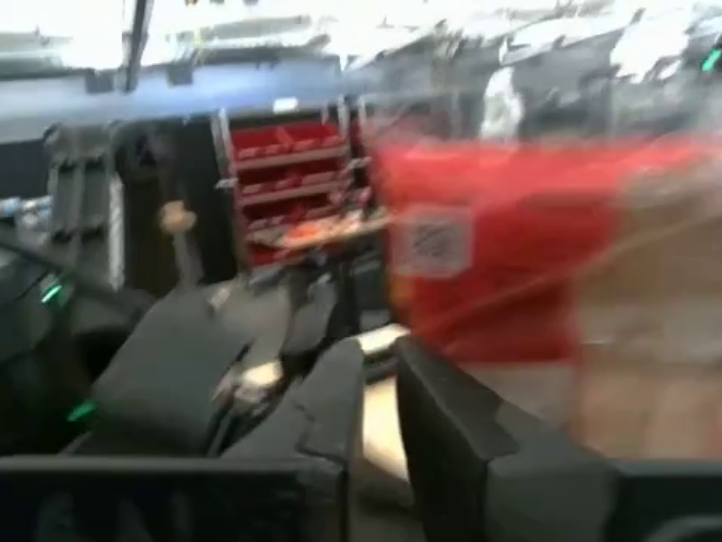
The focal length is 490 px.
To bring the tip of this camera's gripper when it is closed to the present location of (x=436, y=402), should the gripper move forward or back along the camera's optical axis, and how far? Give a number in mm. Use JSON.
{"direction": "back", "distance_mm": 32}

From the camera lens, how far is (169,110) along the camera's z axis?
14.186 ft

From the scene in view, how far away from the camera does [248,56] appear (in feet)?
14.814

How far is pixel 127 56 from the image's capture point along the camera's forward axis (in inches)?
154.42

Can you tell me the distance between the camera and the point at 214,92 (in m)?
4.444

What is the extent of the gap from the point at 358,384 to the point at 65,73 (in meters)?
5.027

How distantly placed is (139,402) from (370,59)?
5.161 metres

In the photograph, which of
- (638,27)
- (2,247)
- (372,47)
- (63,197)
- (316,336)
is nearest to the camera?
(2,247)

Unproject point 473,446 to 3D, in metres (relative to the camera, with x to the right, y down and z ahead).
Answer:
(0.014, 0.023, 0.064)

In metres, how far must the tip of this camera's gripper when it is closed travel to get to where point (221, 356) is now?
0.063

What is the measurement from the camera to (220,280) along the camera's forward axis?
4364 millimetres

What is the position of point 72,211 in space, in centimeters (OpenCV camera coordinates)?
(-18.7, -3.8, 30.2)

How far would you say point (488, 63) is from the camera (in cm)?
463.4

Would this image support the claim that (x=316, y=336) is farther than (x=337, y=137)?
No

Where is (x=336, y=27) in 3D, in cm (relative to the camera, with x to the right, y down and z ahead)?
(-24.4, -232.5, 464.4)

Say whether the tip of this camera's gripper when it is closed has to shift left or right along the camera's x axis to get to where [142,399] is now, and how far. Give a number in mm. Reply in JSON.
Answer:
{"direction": "left", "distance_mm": 67}

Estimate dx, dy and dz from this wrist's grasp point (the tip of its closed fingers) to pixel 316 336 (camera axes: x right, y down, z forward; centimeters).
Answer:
(-2.3, 1.0, 10.8)

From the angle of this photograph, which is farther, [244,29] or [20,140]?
[244,29]

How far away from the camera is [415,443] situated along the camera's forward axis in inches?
3.53

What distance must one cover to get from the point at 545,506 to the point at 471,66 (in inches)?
201.18

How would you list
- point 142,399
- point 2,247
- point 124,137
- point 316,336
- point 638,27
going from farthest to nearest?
point 638,27, point 124,137, point 316,336, point 2,247, point 142,399

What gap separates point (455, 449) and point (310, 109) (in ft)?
15.587

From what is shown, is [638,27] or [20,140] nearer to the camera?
[20,140]

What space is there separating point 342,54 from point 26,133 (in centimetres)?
294.8

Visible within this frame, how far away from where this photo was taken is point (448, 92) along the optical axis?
4724mm

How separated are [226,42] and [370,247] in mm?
2651

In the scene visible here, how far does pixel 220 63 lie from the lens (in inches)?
175.33
